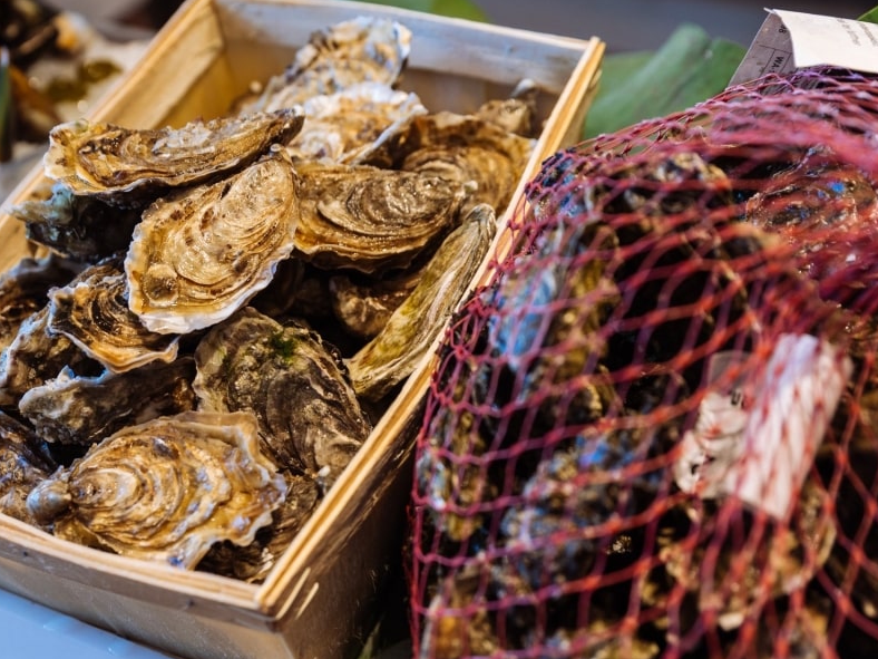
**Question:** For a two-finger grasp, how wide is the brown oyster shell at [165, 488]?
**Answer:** 5.6 cm, roughly.

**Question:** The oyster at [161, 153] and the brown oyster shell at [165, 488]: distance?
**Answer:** Just about 15.5 cm.

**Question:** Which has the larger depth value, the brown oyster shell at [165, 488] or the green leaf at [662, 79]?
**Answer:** That would be the green leaf.

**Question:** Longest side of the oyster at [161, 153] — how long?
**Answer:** About 10.9 cm, I think.

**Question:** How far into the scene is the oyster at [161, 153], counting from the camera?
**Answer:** It's about 55.9 cm away.

